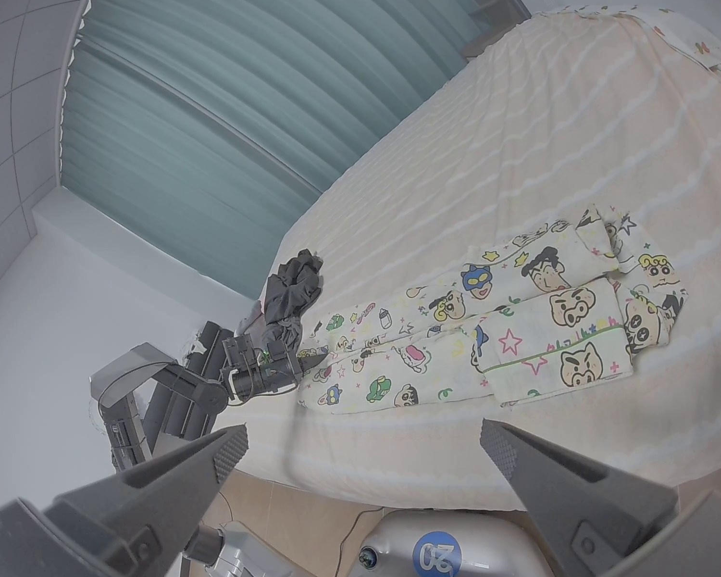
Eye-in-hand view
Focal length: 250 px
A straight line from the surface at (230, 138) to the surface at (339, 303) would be 65.4 inches long.
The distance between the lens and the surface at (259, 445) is 22.0 inches.
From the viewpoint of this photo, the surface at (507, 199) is 14.2 inches away.
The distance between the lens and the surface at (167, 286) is 86.4 inches.
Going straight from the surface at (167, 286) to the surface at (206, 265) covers 19.2 inches.
